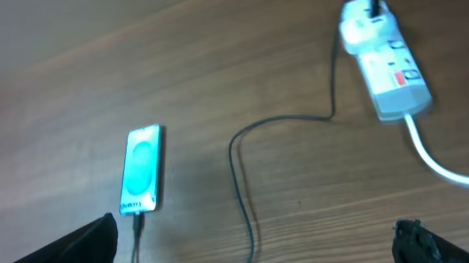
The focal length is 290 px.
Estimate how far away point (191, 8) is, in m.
0.625
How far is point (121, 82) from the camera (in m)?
0.592
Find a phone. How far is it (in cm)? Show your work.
Pixel: (141, 167)
Opposite edges: (139, 212), (143, 127)
Size in the image = √((143 - 139)² + (212 - 127)²) = 85 px
Real size ≈ 14.6 cm
Distance from the camera = focal length · real size / size in the image = 290 · 14.6 / 85 = 49.8 cm
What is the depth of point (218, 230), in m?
0.391
